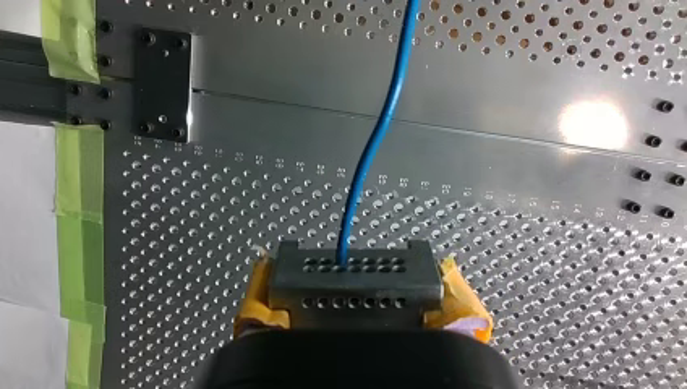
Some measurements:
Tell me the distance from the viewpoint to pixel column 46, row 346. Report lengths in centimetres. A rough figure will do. 55 cm
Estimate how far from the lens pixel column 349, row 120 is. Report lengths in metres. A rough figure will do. 0.45 m
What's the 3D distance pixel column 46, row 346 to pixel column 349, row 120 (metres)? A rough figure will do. 0.43 m
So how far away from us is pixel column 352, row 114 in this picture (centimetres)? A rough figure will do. 45 cm
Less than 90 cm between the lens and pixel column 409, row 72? Yes
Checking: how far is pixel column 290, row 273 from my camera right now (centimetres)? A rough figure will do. 13 cm
